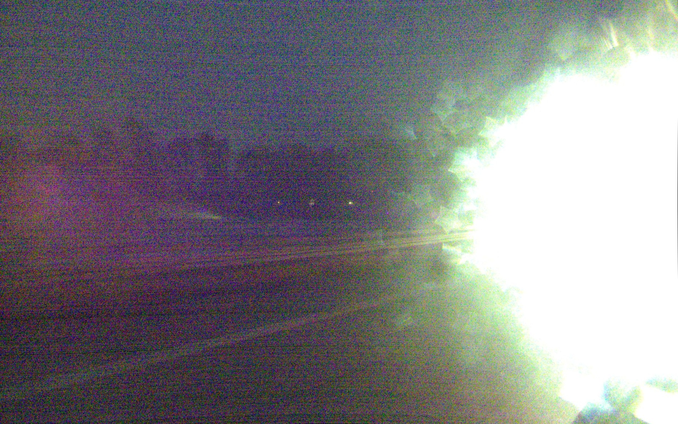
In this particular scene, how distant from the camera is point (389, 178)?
19899mm

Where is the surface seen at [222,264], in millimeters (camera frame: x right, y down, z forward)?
(-2385, 1151, 7466)

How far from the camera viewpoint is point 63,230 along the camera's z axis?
4678cm

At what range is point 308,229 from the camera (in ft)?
205

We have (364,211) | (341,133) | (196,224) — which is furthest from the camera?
(196,224)

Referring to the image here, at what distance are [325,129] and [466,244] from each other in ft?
44.1

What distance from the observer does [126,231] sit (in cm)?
4800

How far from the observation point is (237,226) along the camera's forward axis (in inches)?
2447

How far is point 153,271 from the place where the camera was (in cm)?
668

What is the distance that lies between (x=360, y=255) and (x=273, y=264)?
2.75 m

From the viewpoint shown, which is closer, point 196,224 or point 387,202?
point 387,202

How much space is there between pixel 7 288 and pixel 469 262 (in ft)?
34.5

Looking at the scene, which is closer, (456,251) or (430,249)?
(430,249)

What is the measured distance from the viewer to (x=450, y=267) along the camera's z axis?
9.67 m

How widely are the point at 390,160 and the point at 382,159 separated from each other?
1.35 metres

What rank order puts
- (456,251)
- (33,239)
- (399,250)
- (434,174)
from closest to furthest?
(399,250)
(456,251)
(33,239)
(434,174)

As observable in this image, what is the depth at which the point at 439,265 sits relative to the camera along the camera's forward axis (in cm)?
993

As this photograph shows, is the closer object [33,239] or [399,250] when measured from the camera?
[399,250]

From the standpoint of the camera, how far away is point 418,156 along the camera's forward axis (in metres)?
21.0

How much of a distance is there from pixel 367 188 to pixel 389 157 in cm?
241

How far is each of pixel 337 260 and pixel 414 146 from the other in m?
13.5

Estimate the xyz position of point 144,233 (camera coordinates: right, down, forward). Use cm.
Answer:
(-2449, 317, 4517)

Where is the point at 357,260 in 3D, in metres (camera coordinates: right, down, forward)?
(0.64, 1.40, 9.72)
